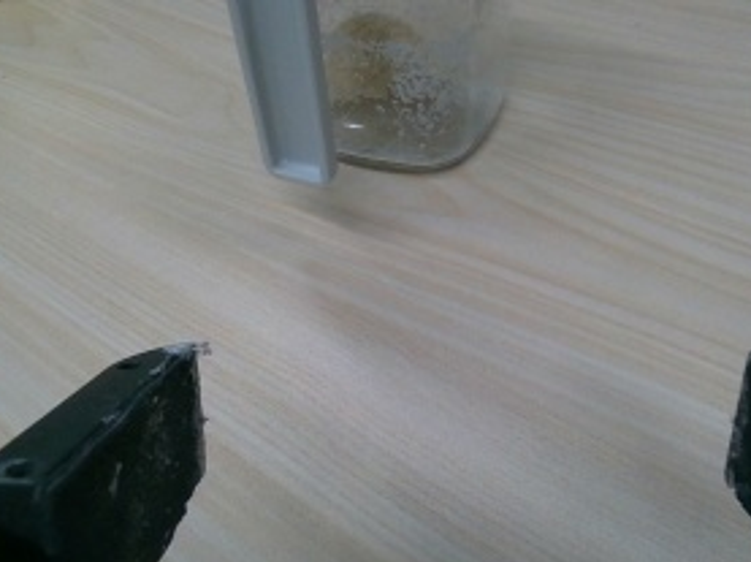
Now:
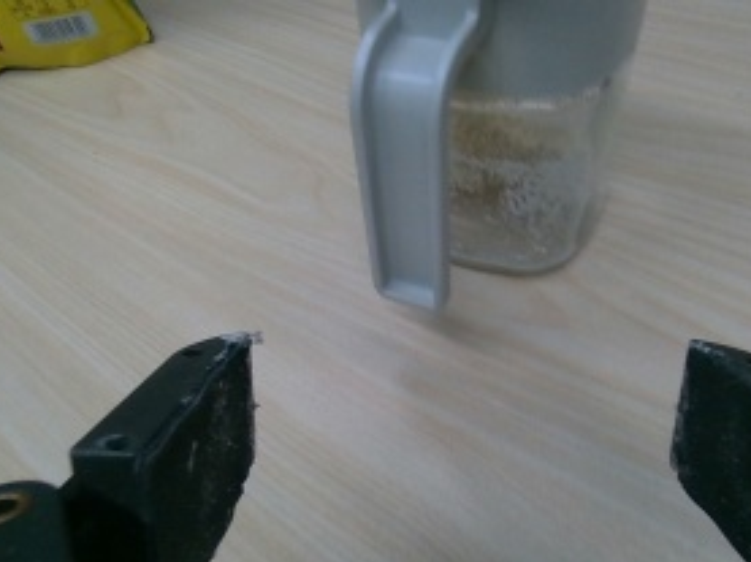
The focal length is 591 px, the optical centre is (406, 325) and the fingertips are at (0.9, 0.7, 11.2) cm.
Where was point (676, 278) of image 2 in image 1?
[567, 174]
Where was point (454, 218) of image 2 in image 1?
[340, 113]
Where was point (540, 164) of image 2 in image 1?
[420, 44]
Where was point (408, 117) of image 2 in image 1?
out of view
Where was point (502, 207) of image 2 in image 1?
[390, 98]
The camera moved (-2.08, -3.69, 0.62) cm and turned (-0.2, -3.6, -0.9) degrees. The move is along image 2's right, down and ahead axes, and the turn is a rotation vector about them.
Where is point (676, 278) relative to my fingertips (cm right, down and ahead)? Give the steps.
Match in image 1: (567, 174)
Lens distortion: small
With the camera's turn undone = (567, 174) rotated by (0.2, 3.6, 0.9) degrees = (610, 172)
Parallax in y = 172 - 278 = -106 px
Pixels from centre = 172 - 325 = -153 px
Depth = (focal length * move down - pixels from centre * move ahead) / parallax = (591 * (-3.69) - (-153) * 0.62) / (-106) = (-2180.79 - (-94.86)) / (-106) = -2085.93 / (-106) = 19.7 cm
Right of the camera = (x - centre x) * depth / focal length = (676 - 406) * 19.7 / 591 = 9.0 cm
Down from the camera = (y - centre y) * depth / focal length = (278 - 325) * 19.7 / 591 = -1.6 cm
Offset = (right, down, depth) - fingertips = (9.0, -1.6, 19.7) - (0.9, 0.7, 11.2) = (8.1, -2.3, 8.5) cm
Between the fingers? no
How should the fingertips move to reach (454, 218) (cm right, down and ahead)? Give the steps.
Match in image 1: (340, 113)
Lens distortion: small
With the camera's turn undone = (340, 113) rotated by (0.2, 3.6, 0.9) degrees = (381, 111)
Parallax in y = 111 - 218 = -107 px
Pixels from centre = 111 - 325 = -214 px
Depth = (focal length * move down - pixels from centre * move ahead) / parallax = (591 * (-3.69) - (-214) * 0.62) / (-107) = (-2180.79 - (-132.68)) / (-107) = -2048.11 / (-107) = 19.1 cm
Right of the camera = (x - centre x) * depth / focal length = (454 - 406) * 19.1 / 591 = 1.6 cm
Down from the camera = (y - centre y) * depth / focal length = (218 - 325) * 19.1 / 591 = -3.5 cm
Offset = (right, down, depth) - fingertips = (1.6, -3.5, 19.1) - (0.9, 0.7, 11.2) = (0.7, -4.2, 7.9) cm
Between the fingers? no
